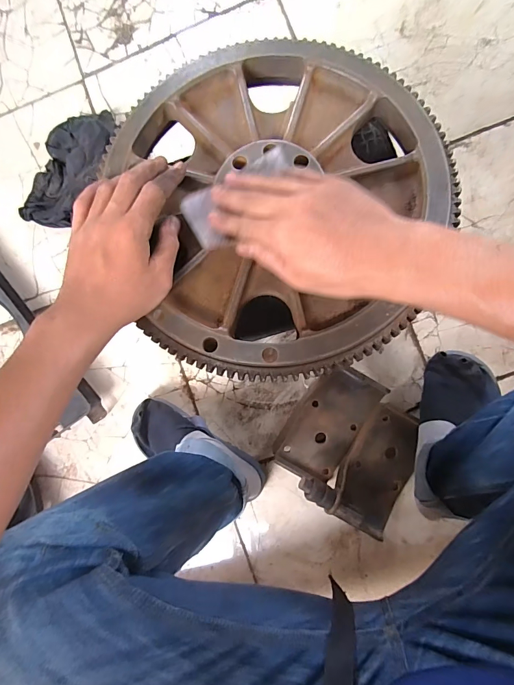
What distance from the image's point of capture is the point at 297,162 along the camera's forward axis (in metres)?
0.322

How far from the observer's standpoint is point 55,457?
27.18 inches

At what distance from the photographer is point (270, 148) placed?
32.3cm

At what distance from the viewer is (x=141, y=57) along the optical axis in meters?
0.696

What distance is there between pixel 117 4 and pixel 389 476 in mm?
1011

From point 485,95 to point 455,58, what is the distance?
8.4cm

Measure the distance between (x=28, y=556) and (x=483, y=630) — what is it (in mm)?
356

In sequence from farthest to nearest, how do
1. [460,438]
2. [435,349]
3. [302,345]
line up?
[435,349], [460,438], [302,345]

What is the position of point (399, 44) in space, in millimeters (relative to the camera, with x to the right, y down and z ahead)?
(248, -518, 640)

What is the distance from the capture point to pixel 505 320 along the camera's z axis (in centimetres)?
21.0

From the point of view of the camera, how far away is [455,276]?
21.8cm

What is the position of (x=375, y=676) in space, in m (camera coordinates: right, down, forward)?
(0.103, 0.292, 0.322)

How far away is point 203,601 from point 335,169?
1.283 feet

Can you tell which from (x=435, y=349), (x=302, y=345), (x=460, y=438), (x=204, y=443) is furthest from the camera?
(x=435, y=349)

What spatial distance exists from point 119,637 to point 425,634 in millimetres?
266

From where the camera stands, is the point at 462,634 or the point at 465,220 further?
the point at 465,220

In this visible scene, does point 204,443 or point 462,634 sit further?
point 204,443

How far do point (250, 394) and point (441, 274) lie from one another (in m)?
0.469

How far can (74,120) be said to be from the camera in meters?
0.687

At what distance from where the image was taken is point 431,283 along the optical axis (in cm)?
22.7

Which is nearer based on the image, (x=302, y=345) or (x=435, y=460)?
(x=302, y=345)

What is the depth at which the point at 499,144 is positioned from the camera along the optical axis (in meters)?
0.627

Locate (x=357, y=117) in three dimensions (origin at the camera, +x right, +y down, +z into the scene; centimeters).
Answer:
(8.9, -20.0, 32.7)
